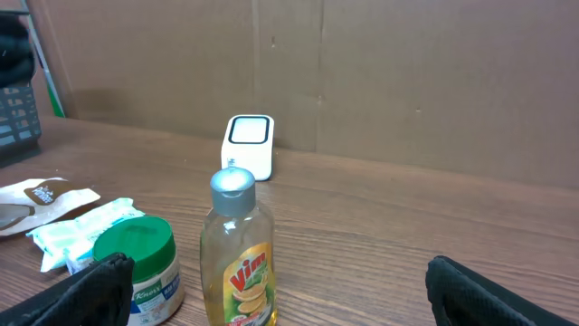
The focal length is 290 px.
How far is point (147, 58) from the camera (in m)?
0.721
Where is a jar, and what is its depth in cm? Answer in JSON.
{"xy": [139, 238], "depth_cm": 26.2}
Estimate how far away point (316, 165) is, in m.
0.594
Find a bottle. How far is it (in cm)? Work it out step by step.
Position in the image: (238, 276)
Opposite edges: (201, 248), (273, 246)
Size in the image = √((273 - 201)² + (248 - 246)²) = 72 px
Real size ≈ 5.3 cm
Depth = focal length × real size / size in the image = 290 × 5.3 / 72 = 21.3 cm
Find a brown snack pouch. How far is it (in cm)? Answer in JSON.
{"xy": [37, 199], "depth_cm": 40.5}
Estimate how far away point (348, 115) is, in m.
0.602
